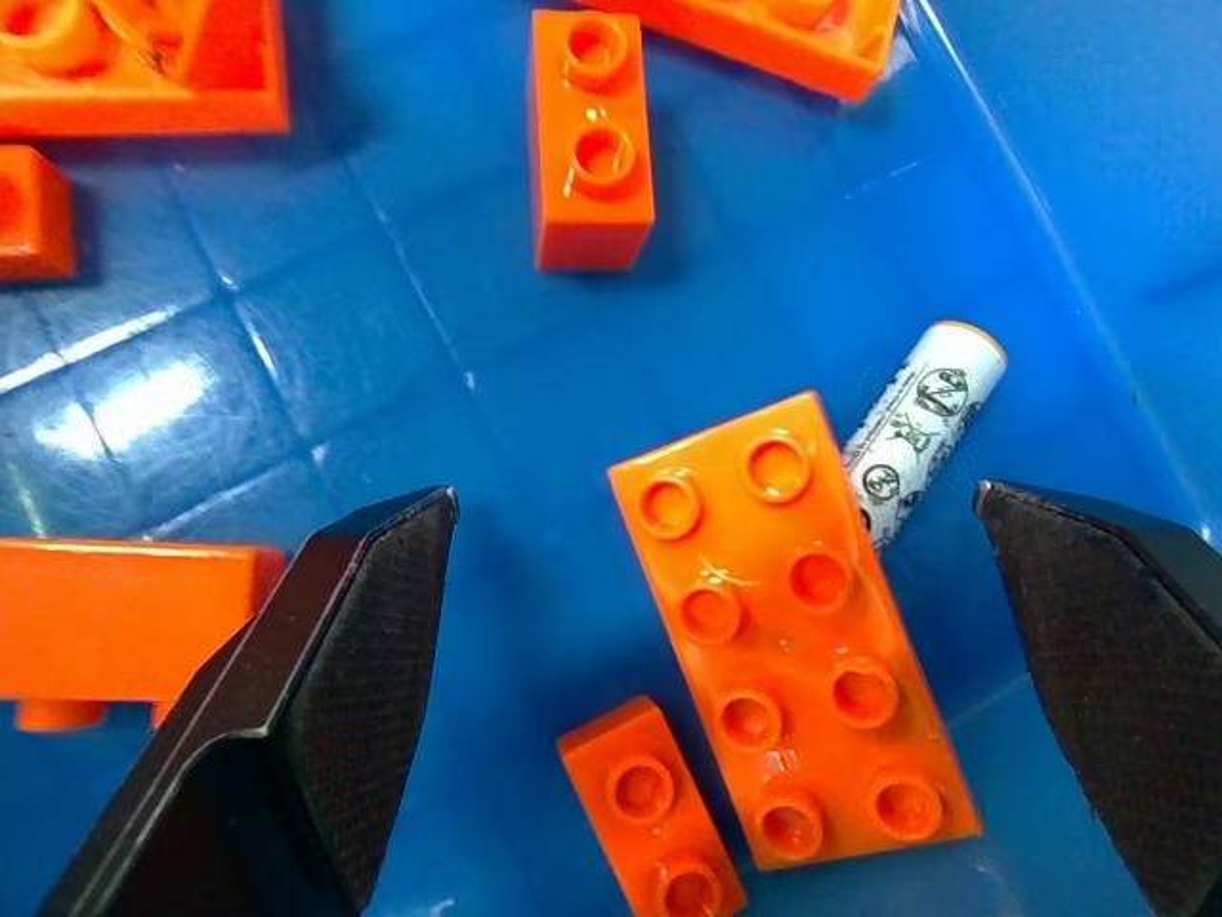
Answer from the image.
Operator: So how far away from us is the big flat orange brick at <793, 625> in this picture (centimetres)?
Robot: 10.0 centimetres.
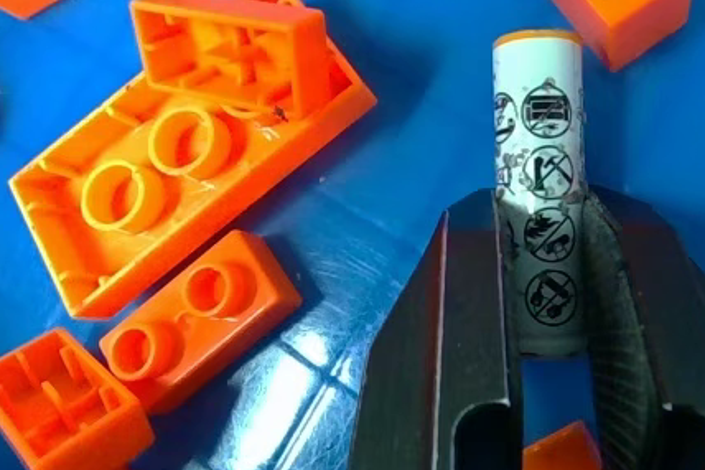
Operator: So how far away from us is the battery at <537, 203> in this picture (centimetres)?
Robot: 9.2 centimetres.
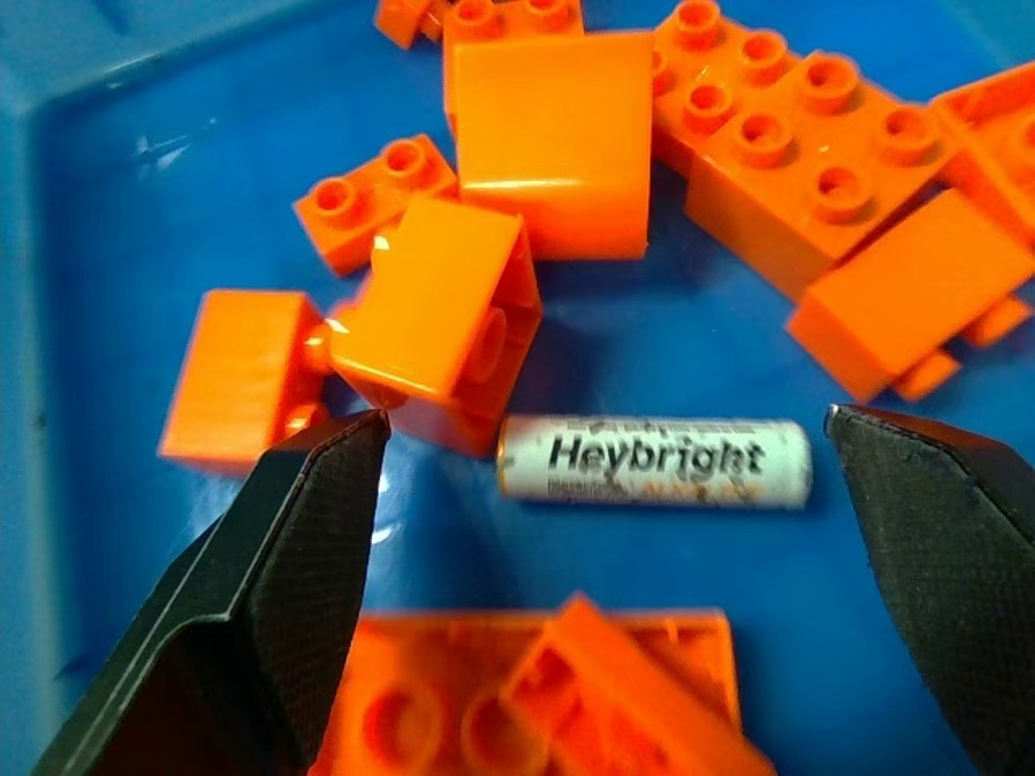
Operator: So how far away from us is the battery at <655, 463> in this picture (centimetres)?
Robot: 10.1 centimetres.
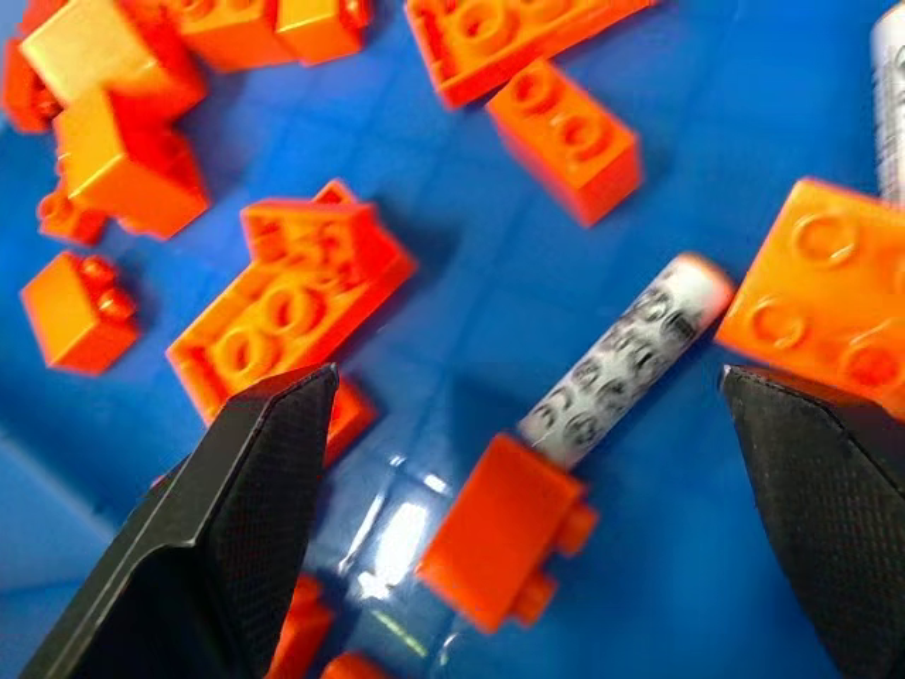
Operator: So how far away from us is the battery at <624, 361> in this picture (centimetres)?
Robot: 10.7 centimetres.
